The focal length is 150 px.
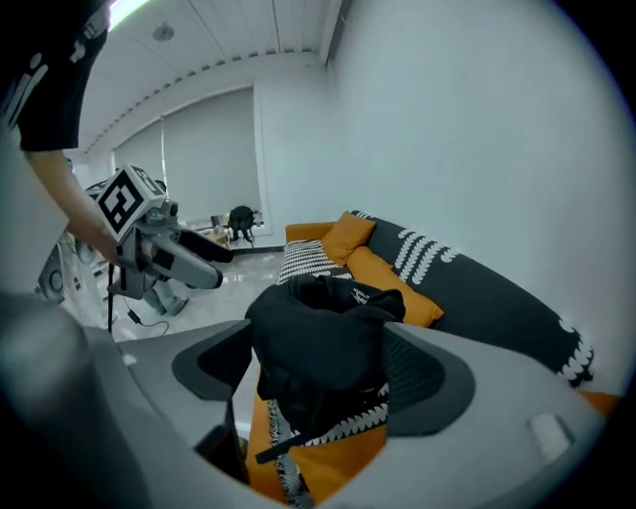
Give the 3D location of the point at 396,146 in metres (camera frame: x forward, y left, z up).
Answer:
(0.640, -0.421, 0.560)

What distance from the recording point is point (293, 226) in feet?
4.588

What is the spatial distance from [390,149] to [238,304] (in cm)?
157.3

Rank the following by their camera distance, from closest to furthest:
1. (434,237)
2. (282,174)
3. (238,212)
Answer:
(434,237)
(282,174)
(238,212)

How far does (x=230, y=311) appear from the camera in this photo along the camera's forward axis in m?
1.112

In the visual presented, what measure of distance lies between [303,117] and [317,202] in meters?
1.117

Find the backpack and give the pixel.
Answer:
(318,339)

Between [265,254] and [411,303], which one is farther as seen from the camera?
[265,254]

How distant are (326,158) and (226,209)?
1.646 metres

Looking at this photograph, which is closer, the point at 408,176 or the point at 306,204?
the point at 408,176

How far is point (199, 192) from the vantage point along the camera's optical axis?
1.939m

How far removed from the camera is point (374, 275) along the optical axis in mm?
636

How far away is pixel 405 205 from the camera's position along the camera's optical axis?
0.657 m

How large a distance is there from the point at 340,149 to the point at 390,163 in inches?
40.92

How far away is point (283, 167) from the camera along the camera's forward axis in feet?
5.748

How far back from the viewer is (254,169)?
1.874 m

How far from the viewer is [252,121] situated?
1597 mm

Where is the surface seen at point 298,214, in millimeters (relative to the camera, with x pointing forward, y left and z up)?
(1992, 230, 528)
